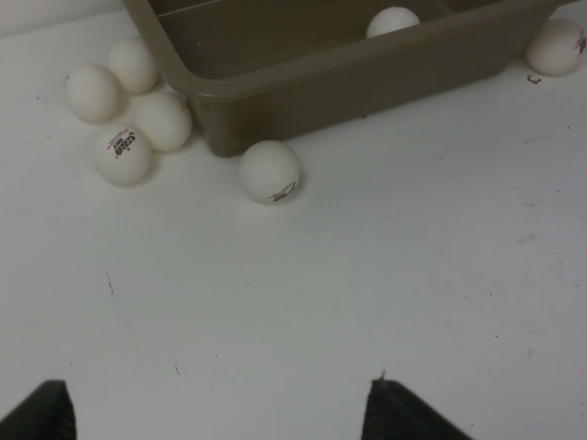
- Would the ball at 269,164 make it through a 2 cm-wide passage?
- No
